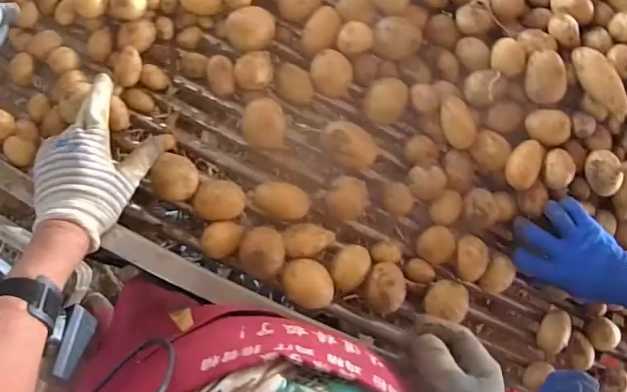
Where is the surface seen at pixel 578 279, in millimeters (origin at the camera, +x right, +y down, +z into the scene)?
(309, 99, 517)

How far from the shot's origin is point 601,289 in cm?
50.6

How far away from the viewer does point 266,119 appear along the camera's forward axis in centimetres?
52.8

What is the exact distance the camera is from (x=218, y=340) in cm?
38.4

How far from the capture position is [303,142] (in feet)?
1.843

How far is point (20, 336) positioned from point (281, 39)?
0.435 meters

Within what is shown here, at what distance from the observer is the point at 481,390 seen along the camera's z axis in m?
0.380

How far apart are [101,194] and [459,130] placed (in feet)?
1.270

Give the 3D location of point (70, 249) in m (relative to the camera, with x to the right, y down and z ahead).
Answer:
(-0.200, 0.046, 0.377)

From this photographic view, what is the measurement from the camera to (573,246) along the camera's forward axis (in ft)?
1.670

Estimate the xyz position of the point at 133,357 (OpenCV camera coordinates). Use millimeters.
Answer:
(-167, 153, 430)

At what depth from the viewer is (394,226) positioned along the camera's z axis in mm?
573

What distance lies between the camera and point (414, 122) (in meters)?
0.596

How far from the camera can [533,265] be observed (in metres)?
0.543
